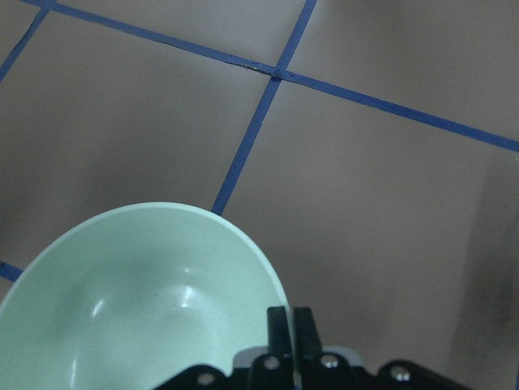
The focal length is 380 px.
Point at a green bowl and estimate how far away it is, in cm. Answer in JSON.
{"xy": [152, 290], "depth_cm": 20.8}
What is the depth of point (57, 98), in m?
0.341
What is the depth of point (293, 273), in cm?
28.5
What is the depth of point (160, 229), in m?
0.192
